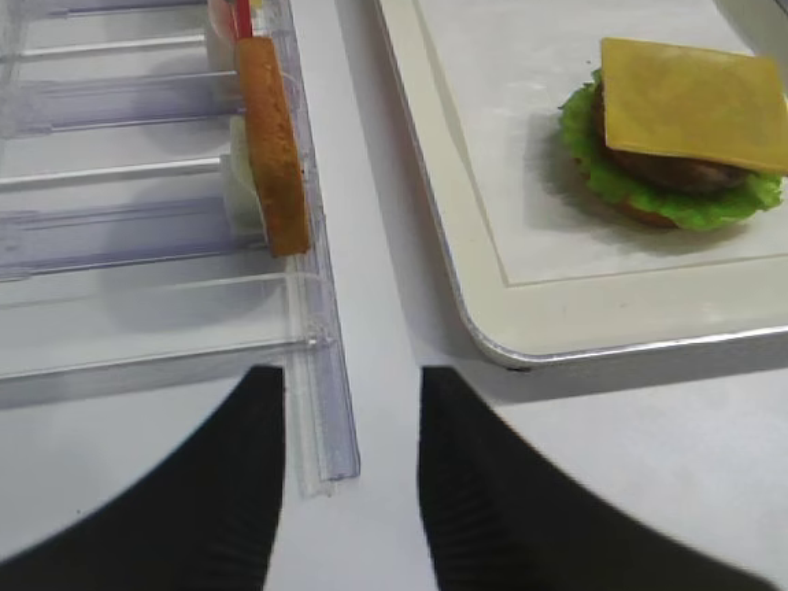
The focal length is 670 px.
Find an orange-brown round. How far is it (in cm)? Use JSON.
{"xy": [270, 146], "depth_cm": 26.4}
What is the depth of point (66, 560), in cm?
6.1
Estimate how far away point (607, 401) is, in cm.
30.0
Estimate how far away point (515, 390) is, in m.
0.303
